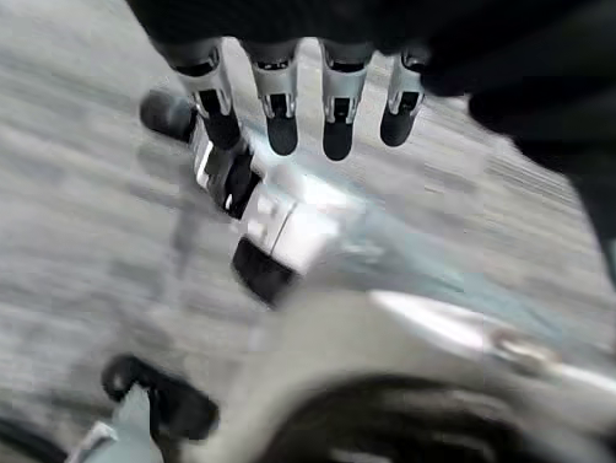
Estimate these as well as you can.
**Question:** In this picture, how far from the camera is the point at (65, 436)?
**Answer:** Its depth is about 54.6 centimetres.

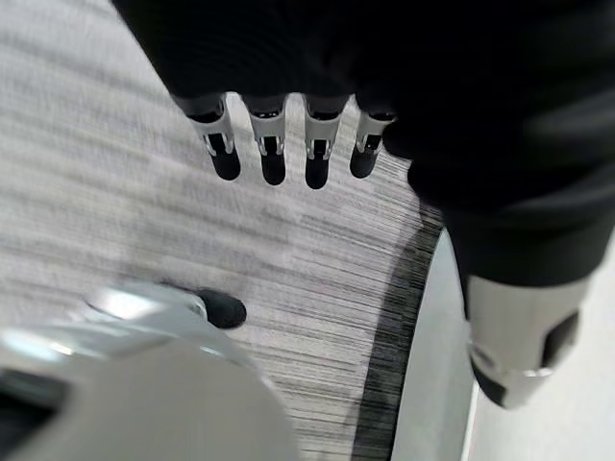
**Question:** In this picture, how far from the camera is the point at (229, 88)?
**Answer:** Its depth is about 7.7 centimetres.

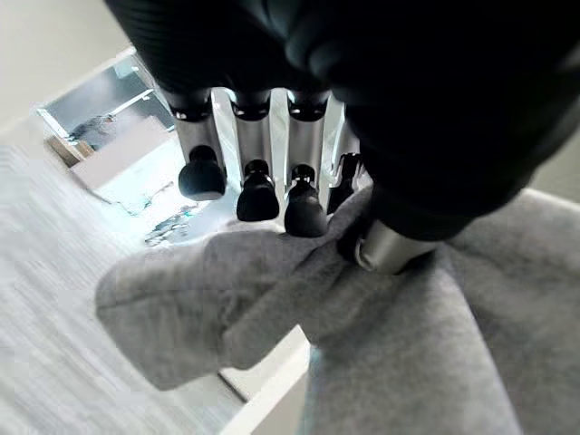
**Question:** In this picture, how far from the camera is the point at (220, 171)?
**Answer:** Its depth is about 11.2 centimetres.

